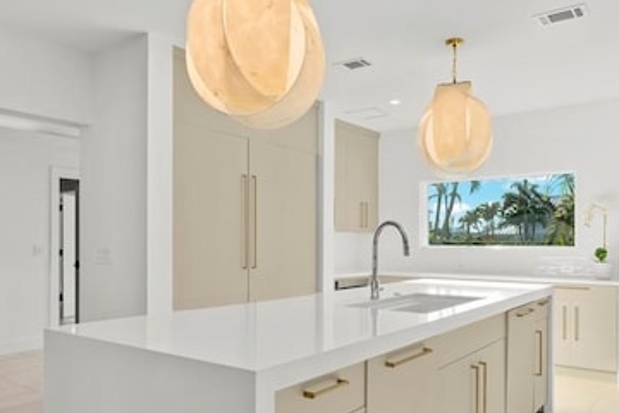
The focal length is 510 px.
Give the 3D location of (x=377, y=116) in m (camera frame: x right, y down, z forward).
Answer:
(0.77, -0.99, 5.77)

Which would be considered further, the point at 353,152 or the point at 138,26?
the point at 353,152

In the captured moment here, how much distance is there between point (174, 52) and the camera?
3805 millimetres

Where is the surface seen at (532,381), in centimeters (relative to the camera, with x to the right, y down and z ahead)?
(141, 111, 306)

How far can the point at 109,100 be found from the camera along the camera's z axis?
3883 millimetres

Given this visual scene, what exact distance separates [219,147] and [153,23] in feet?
3.14

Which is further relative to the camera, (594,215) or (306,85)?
(594,215)

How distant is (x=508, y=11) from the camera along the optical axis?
3.10 meters

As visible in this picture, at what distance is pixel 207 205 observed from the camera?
12.8 feet

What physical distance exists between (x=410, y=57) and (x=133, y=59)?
1.99 metres

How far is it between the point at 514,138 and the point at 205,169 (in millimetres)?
3551

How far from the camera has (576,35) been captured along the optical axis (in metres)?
3.41

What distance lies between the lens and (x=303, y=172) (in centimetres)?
483

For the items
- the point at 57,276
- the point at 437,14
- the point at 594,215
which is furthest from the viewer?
the point at 57,276

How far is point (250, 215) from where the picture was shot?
4242mm

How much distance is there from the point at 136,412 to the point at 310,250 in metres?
3.52

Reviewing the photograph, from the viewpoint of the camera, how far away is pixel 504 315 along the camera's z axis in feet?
8.71

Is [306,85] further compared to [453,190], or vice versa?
[453,190]

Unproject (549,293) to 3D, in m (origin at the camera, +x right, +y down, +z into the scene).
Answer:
(1.64, 0.59, 3.34)

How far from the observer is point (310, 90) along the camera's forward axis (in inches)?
76.9

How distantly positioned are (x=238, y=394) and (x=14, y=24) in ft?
11.0

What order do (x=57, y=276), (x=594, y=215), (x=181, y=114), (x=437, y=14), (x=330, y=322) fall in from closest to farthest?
(x=330, y=322)
(x=437, y=14)
(x=181, y=114)
(x=594, y=215)
(x=57, y=276)

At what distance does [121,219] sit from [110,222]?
0.43 ft
